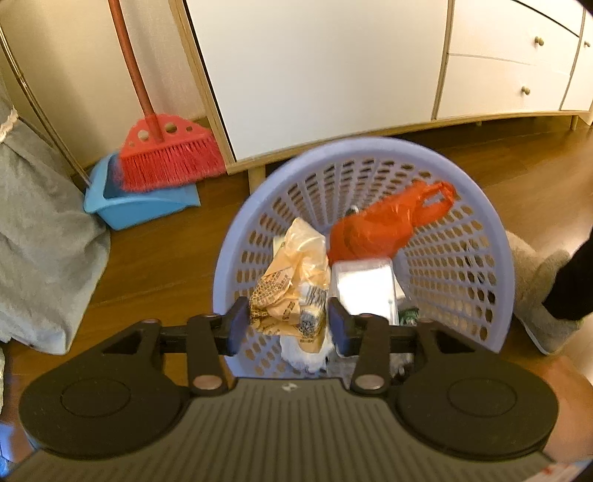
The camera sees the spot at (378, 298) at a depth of 227 millimeters.
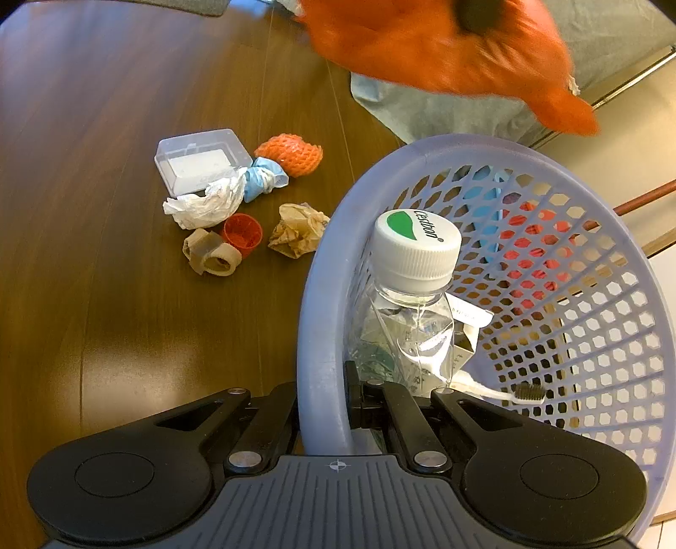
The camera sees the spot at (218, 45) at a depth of 361 millimeters.
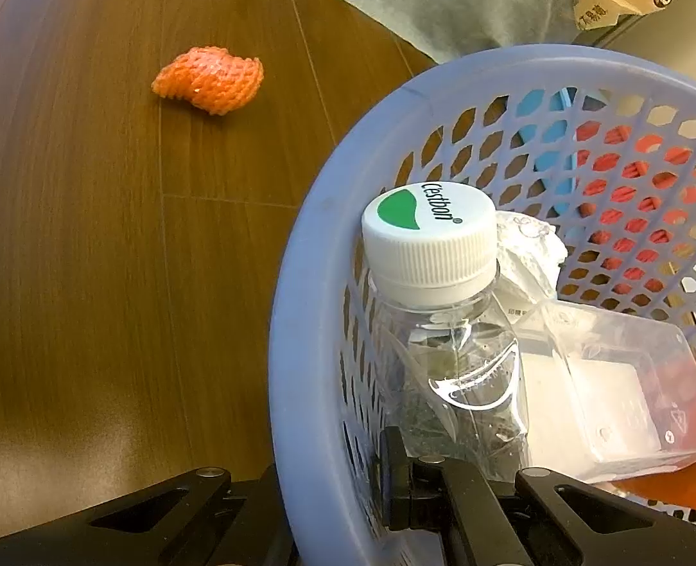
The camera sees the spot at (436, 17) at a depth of 555 millimeters.
